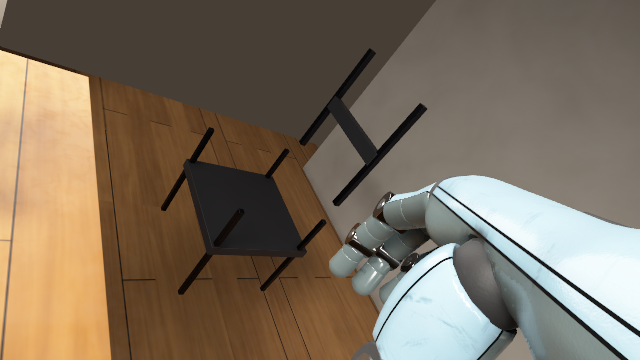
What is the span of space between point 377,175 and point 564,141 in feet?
3.789

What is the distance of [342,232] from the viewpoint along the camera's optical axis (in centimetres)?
287.9

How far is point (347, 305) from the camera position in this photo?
238.7 cm

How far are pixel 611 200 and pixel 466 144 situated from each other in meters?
0.766

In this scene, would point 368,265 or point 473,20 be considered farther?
point 473,20

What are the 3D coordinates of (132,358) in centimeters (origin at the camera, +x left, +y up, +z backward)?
(69.6, -66.3, -143.6)

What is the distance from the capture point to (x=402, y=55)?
2.741 meters

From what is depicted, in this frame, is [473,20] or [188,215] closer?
[188,215]

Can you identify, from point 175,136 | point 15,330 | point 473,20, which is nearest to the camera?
point 15,330

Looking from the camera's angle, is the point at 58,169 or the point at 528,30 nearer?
the point at 58,169

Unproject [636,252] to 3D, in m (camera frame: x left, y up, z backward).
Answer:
(-0.051, -0.012, -0.063)

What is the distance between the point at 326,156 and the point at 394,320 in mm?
3040

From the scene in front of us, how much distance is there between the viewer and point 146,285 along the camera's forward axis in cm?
167.9

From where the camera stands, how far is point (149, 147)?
2.332 m

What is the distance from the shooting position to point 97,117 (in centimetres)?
224.7

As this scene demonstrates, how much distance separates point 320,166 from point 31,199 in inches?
103.84

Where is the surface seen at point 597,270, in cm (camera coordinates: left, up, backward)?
(-4.6, -1.5, -6.4)

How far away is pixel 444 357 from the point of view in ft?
0.321

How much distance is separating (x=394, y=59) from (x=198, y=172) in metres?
1.808

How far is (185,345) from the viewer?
1.592 meters

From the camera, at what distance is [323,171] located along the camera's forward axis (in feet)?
10.282

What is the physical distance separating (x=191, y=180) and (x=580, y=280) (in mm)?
1549

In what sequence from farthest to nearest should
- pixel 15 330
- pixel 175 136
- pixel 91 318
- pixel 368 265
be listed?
pixel 175 136
pixel 91 318
pixel 15 330
pixel 368 265
